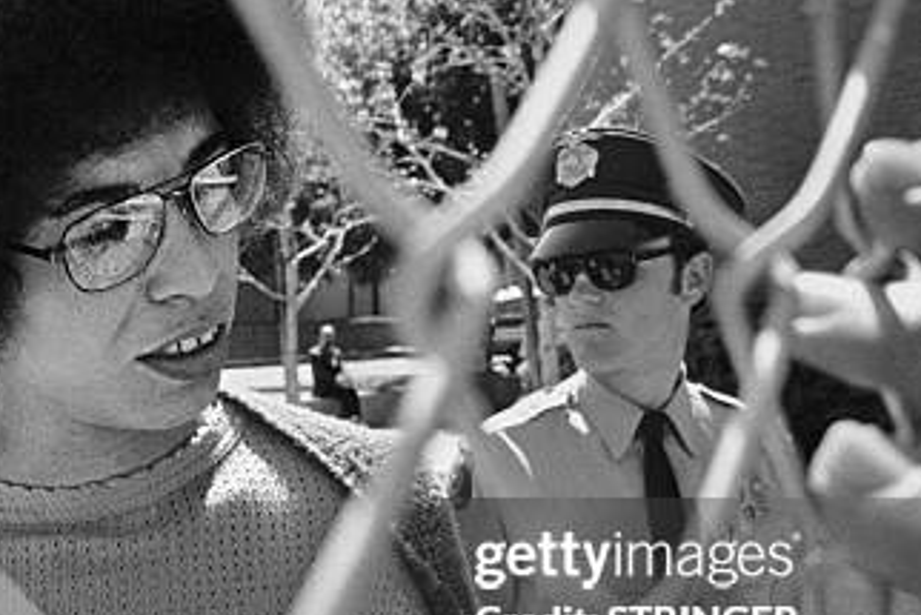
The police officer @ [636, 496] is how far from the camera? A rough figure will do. Estimated at 2.7 m.
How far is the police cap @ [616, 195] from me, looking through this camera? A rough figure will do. It's roughly 2.7 m from the lens.
